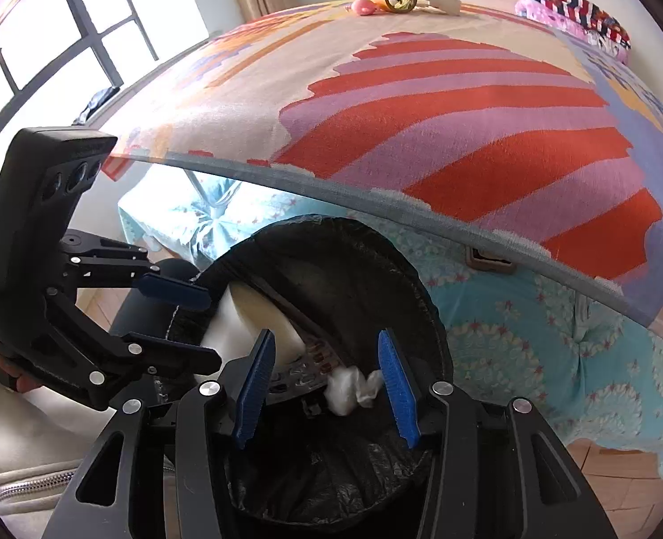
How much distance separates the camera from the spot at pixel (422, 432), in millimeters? 63 millimeters
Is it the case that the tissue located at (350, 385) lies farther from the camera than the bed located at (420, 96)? yep
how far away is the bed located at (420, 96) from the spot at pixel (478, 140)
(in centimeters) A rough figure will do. 4 centimeters
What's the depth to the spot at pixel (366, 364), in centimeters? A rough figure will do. 26 centimeters
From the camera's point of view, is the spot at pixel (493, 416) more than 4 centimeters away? yep
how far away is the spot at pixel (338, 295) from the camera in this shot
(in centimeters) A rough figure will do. 24 centimeters
